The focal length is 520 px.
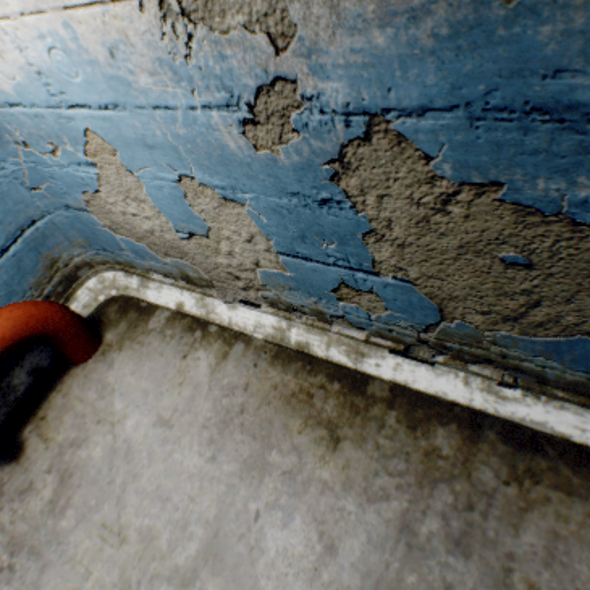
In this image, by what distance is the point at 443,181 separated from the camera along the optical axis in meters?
1.22

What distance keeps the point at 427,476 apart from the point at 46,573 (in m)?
1.53

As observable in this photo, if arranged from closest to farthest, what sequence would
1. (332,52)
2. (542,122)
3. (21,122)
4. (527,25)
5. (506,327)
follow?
(527,25)
(542,122)
(332,52)
(506,327)
(21,122)

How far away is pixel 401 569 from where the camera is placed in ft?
5.87

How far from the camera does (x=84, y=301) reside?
2904 millimetres

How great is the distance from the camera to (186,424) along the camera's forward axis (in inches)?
92.1

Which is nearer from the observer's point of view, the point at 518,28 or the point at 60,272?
the point at 518,28

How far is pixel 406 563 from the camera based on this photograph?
180 cm

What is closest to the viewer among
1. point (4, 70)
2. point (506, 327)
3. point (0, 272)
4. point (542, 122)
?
point (542, 122)

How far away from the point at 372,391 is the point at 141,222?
1.22 m

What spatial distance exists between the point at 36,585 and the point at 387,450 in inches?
57.5

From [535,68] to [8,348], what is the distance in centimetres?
234

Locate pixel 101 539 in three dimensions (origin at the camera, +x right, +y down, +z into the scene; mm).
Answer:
(-775, 947, 2162)

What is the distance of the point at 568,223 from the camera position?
116 centimetres

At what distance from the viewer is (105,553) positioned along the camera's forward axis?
2.12m

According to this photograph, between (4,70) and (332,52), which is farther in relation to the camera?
(4,70)

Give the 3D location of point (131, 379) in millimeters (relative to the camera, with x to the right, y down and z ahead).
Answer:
(-808, 396, 2583)

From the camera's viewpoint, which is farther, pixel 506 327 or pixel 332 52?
pixel 506 327

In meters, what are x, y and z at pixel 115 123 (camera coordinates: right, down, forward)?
(-0.61, -0.59, 1.67)

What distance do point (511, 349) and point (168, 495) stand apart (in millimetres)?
1425

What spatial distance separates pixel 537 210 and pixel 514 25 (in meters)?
0.45

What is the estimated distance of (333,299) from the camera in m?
1.99

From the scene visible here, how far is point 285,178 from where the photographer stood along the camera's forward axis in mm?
1497
